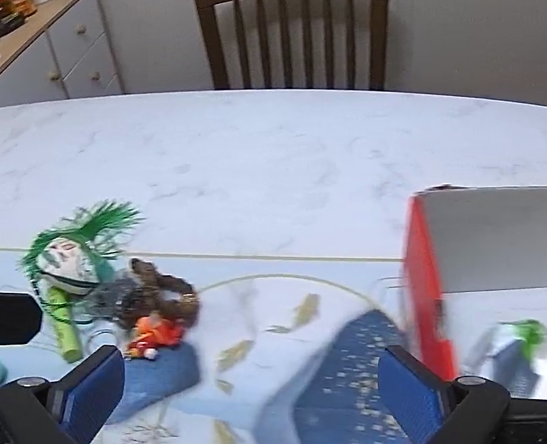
**Question:** Give me the range from the camera to the point at <72, 51>.
A. 110.6cm
B. 214.4cm
C. 415.7cm
**Answer:** A.

**Question:** Distance from the point at <72, 51> to the point at <394, 275>?
A. 144.9cm
B. 209.8cm
C. 100.1cm
**Answer:** C.

**Question:** Please report the distance between the lens and the point at <56, 6>.
A. 106.1cm
B. 48.9cm
**Answer:** A.

**Question:** Is it the point at <394, 275> or the point at <174, 33> that's closer to the camera?
A. the point at <394, 275>
B. the point at <174, 33>
**Answer:** A.

**Question:** How far back from the lens is the point at <540, 436>?
A. 34.8cm
B. 71.2cm
C. 8.3cm
D. 17.0cm
**Answer:** C.

**Question:** How far away from the viewer does the point at <130, 419> sit?
A. 34.9cm
B. 126.9cm
C. 66.6cm
D. 241.9cm
**Answer:** A.

**Question:** Report the depth value at the point at <229, 120>.
A. 35.3cm
B. 201.8cm
C. 112.9cm
D. 63.1cm
**Answer:** D.

